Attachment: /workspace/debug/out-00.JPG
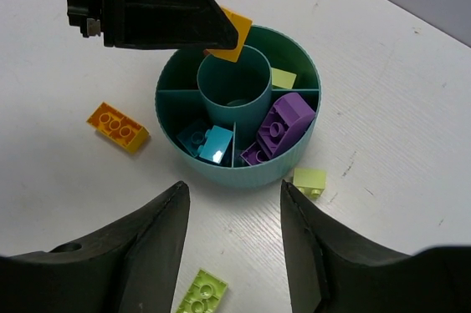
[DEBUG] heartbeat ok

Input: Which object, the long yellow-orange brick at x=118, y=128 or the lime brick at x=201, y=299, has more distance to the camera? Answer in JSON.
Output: {"estimate": "long yellow-orange brick"}
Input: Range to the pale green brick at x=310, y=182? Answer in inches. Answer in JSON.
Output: {"estimate_in": 12.9}
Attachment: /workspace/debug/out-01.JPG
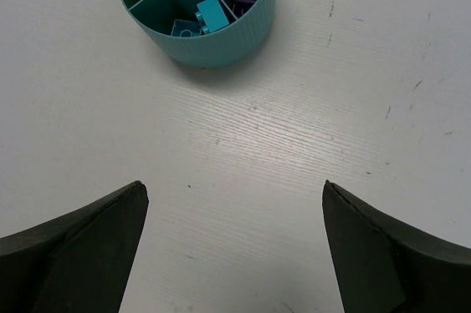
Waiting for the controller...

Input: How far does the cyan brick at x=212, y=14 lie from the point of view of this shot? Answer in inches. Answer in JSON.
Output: {"estimate_in": 11.4}
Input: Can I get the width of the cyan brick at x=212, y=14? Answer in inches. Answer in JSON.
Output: {"estimate_in": 0.8}
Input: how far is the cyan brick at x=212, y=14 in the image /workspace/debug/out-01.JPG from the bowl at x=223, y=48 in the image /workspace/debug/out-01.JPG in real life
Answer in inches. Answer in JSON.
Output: {"estimate_in": 1.3}
